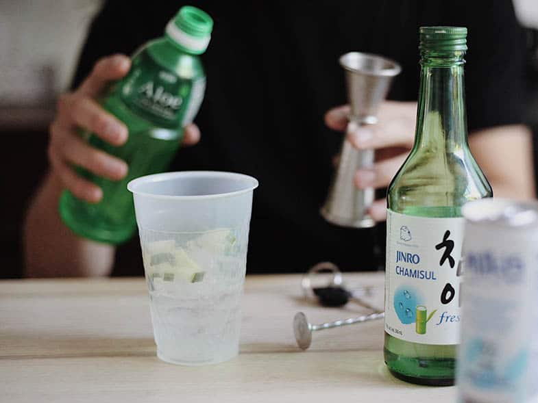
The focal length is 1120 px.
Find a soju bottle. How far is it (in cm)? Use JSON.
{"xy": [430, 218], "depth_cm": 64.4}
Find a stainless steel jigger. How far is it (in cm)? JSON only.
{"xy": [352, 159], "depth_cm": 86.8}
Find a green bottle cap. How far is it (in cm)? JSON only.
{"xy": [443, 39], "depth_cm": 64.4}
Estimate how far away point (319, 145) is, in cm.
124.0
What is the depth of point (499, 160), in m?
1.161
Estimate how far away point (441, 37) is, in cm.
64.3
